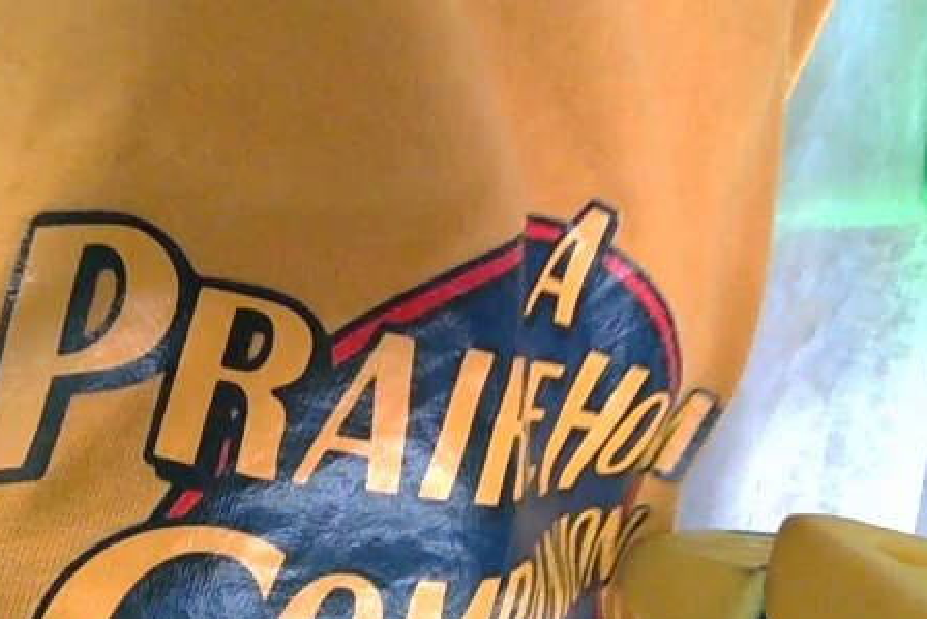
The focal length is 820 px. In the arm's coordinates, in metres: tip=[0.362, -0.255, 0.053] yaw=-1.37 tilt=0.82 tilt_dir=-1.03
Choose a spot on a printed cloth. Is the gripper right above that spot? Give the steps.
Printed cloth: at (224, 63)
Going straight down, the gripper lands at: (237, 482)
Offset right in the picture ≈ 0.002 m
Offset up in the picture ≈ 0.056 m
Picture right, in the arm's axes = (cos(yaw), sin(yaw)) = (cos(-1.37), sin(-1.37)) = (0.199, -0.980)
Picture up, in the arm's axes = (-sin(yaw), cos(yaw)) = (0.980, 0.199)
Move = offset right × picture right + offset up × picture up = 0.002 × (0.199, -0.980) + 0.056 × (0.980, 0.199) = (0.055, 0.009) m
New position = tip + move = (0.362, -0.255) + (0.055, 0.009) = (0.417, -0.246) m
Length of the move = √(0.055² + 0.009²) = 0.056 m
Lined up (within 0.02 m)? 0.056 ≥ 0.02, so no
